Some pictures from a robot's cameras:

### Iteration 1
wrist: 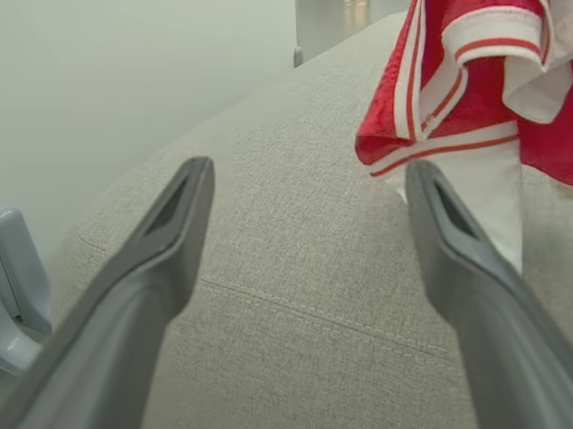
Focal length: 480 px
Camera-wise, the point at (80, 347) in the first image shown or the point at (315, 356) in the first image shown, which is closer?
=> The point at (80, 347) in the first image shown.
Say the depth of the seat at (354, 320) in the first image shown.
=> Approx. 31.5 cm.

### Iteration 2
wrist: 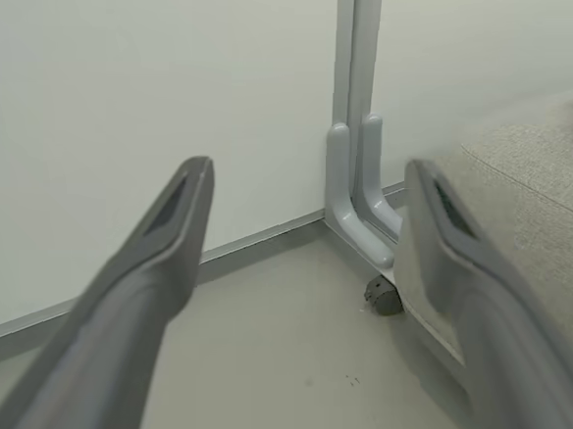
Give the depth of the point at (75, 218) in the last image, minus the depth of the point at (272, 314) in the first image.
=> 26.3 cm.

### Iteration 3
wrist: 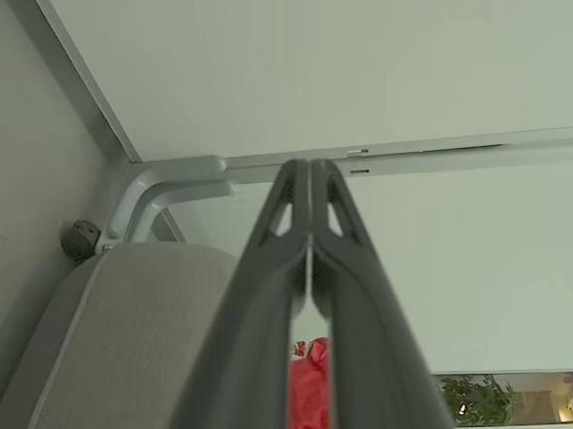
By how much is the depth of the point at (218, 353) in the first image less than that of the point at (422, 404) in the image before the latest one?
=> 27.4 cm.
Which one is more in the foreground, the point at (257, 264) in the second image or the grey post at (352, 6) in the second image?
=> The grey post at (352, 6) in the second image.
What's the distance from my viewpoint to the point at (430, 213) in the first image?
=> Approx. 9.2 cm.
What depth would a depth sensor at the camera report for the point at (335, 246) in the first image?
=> Approx. 34.8 cm.
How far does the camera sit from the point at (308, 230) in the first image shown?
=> Approx. 36.3 cm.
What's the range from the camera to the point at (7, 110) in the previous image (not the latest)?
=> Approx. 48.9 cm.
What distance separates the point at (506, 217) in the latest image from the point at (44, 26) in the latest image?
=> Approx. 88.2 cm.
